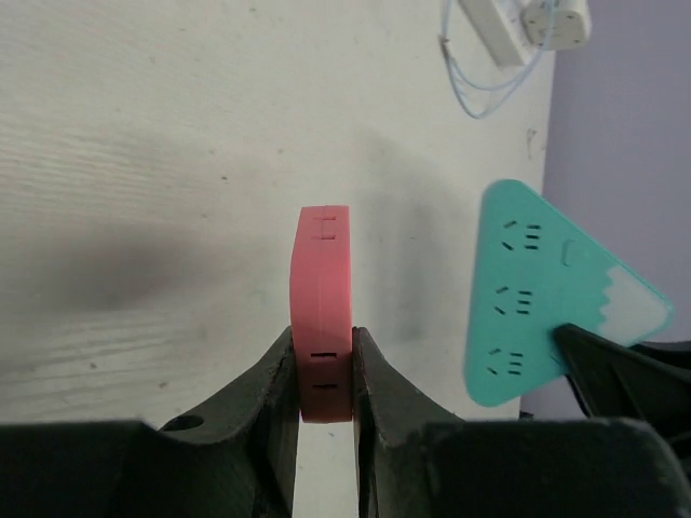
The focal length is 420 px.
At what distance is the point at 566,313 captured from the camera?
260 mm

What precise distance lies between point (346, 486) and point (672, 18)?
2.564 ft

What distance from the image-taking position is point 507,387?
276 mm

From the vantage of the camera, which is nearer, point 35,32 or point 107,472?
point 107,472

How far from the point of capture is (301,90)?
0.795 ft

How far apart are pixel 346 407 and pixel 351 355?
18 mm

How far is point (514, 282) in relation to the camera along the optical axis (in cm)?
26.4

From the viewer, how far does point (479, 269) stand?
269 mm

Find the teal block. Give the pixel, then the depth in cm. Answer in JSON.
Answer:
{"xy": [518, 302], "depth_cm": 26.6}

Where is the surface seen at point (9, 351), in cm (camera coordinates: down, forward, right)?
(3.1, 14.5, -11.9)

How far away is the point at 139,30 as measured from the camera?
6.65 inches

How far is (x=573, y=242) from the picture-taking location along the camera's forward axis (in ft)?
0.825

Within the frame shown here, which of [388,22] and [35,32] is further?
[388,22]

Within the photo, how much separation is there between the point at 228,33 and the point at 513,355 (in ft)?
0.811

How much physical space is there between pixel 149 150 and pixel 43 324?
7.9 cm

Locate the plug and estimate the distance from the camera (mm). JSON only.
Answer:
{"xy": [570, 26], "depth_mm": 409}

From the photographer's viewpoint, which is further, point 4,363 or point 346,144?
point 346,144

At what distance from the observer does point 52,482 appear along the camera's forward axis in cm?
3.1

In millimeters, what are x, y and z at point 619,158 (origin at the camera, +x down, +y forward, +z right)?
(-165, 657, 421)
